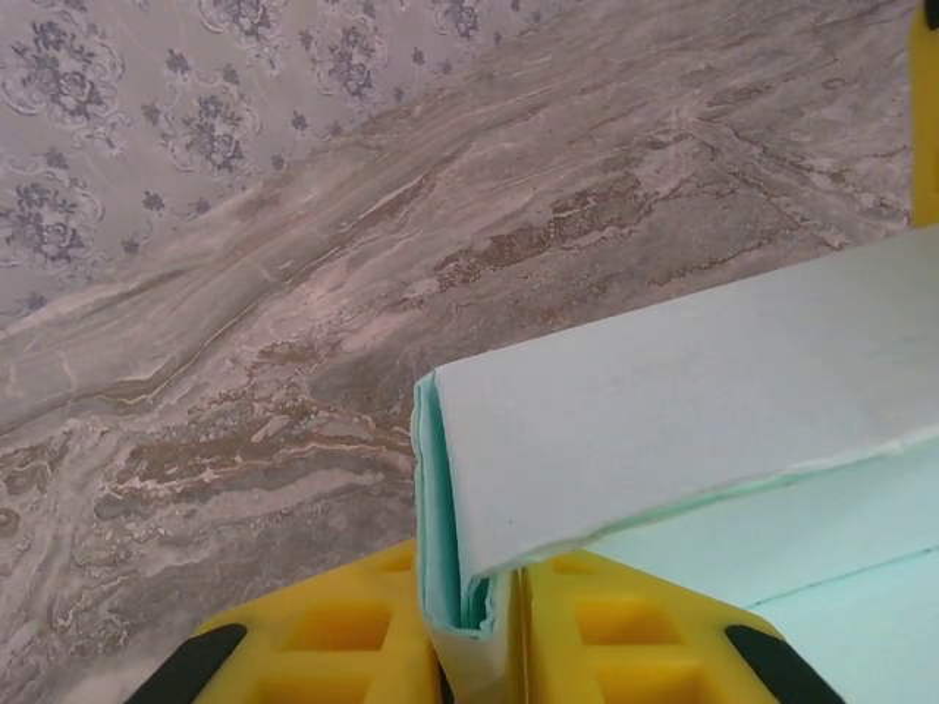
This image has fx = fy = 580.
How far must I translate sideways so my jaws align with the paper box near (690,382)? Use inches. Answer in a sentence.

The side-to-side move that centers the gripper on the paper box near (690,382) is 1.0 in to the right.

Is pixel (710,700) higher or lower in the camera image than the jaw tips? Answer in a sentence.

Pixel (710,700) is lower in the camera image.

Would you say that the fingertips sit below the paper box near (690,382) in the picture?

Yes.

